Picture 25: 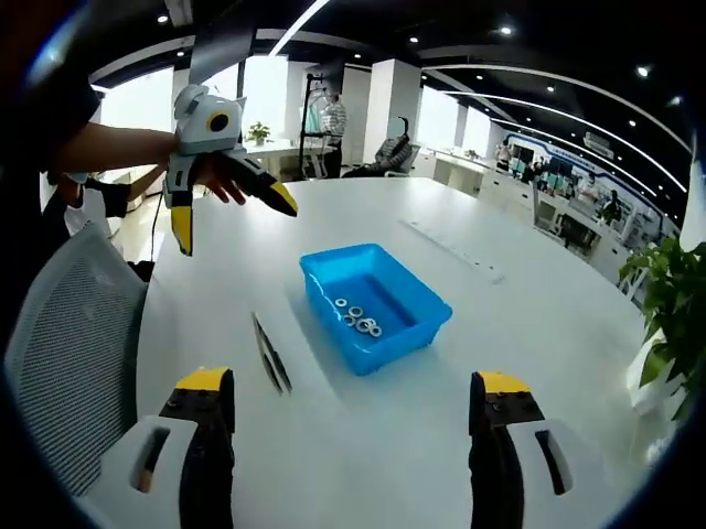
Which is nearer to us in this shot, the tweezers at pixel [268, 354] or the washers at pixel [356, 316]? tweezers
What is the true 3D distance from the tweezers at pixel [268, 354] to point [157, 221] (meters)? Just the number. 0.618
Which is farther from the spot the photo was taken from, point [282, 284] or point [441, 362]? point [282, 284]
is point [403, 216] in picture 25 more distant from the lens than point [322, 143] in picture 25 nope
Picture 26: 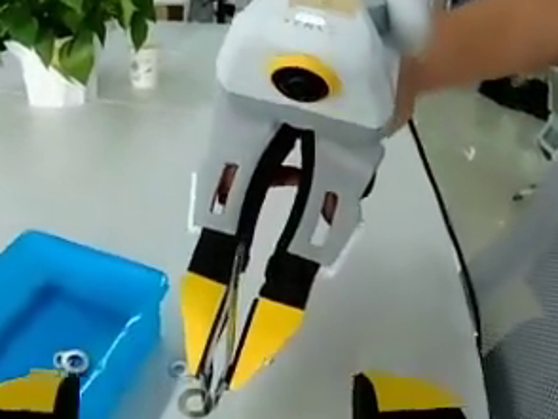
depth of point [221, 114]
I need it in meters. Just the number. 0.191
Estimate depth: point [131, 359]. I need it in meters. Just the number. 0.222
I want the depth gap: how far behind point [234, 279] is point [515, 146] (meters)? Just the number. 3.047
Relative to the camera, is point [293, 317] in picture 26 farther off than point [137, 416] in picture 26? nope
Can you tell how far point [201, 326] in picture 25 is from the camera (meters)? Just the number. 0.243
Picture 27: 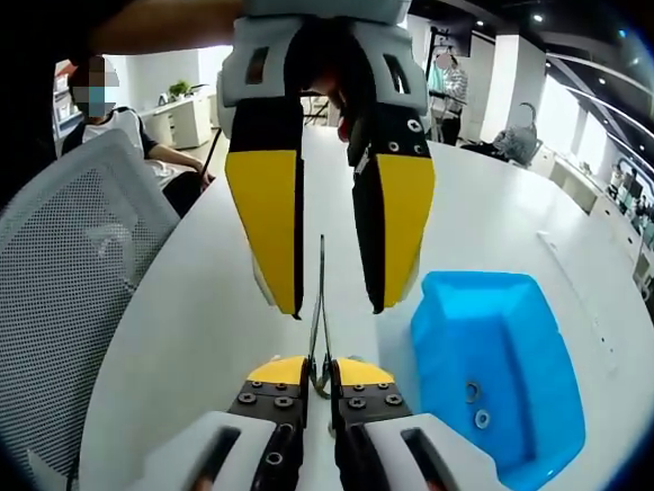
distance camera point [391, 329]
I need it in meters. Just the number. 0.175
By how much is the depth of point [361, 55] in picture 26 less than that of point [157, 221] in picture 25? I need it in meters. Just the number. 0.371
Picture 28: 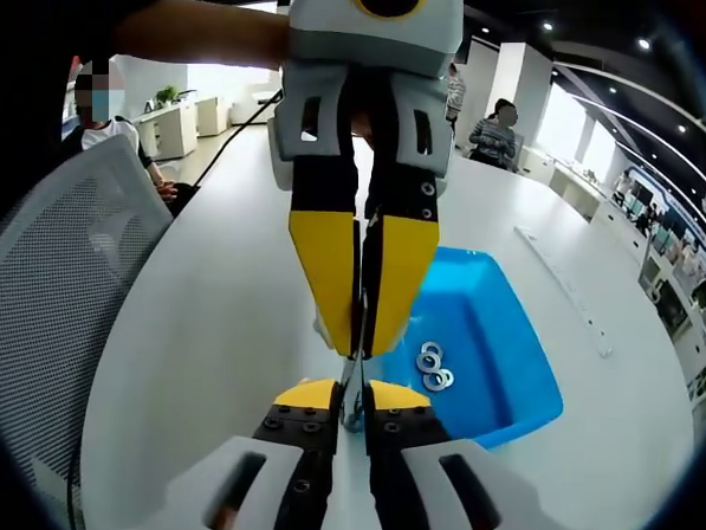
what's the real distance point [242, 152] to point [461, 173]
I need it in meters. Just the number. 0.559
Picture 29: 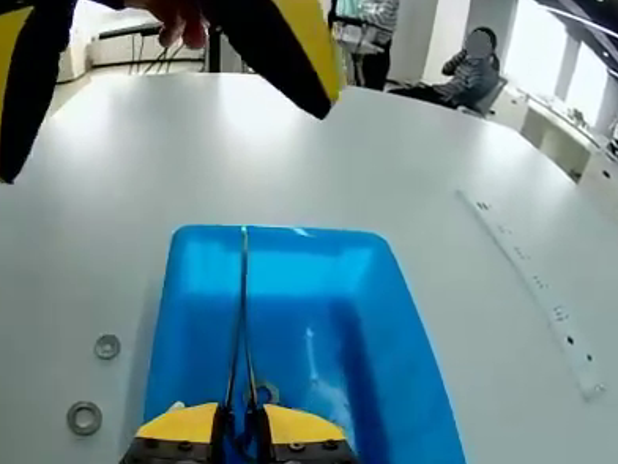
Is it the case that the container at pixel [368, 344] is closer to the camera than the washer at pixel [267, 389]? nope
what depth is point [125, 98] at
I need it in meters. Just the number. 0.479
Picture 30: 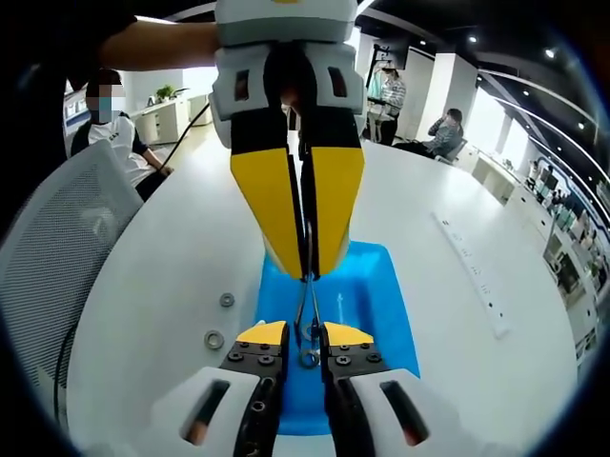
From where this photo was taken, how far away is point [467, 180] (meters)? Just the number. 0.654
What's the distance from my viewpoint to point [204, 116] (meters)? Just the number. 3.116
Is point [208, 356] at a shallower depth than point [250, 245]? yep
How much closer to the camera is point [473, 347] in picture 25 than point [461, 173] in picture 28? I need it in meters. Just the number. 0.337
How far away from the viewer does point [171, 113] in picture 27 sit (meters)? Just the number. 2.386
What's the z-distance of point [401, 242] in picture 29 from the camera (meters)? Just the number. 0.289
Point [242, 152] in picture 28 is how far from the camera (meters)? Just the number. 0.510
